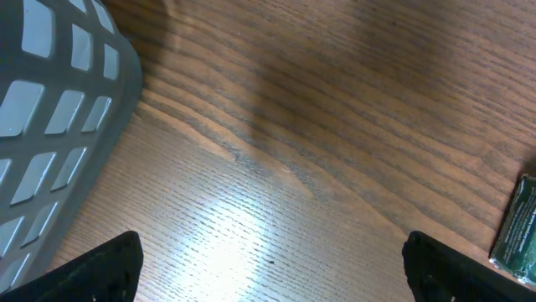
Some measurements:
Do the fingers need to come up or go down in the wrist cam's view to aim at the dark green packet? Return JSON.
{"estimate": "down"}

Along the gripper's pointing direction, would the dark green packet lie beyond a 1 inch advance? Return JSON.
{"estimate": true}

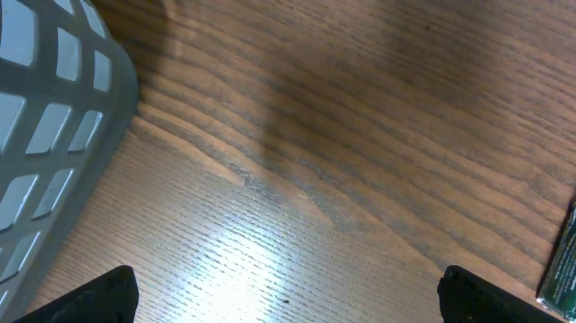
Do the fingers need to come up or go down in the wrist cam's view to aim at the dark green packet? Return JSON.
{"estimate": "down"}

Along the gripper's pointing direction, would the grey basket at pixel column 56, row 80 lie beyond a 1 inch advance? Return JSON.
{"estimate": true}

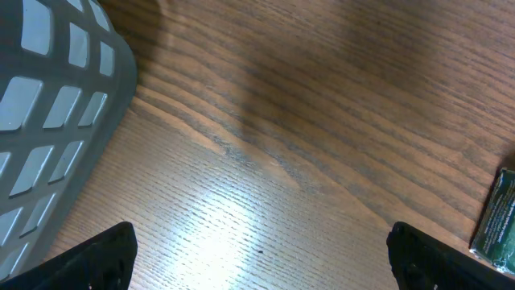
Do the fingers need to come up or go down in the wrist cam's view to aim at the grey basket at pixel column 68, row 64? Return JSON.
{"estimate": "up"}

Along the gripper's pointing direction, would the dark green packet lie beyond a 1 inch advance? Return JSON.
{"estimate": true}

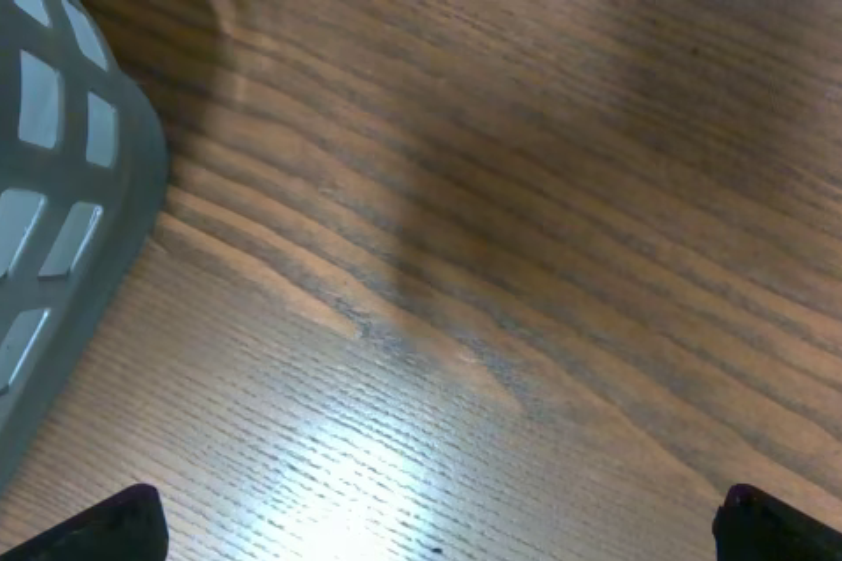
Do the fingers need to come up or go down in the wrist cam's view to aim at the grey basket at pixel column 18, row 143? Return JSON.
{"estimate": "up"}

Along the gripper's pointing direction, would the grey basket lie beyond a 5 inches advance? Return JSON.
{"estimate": false}

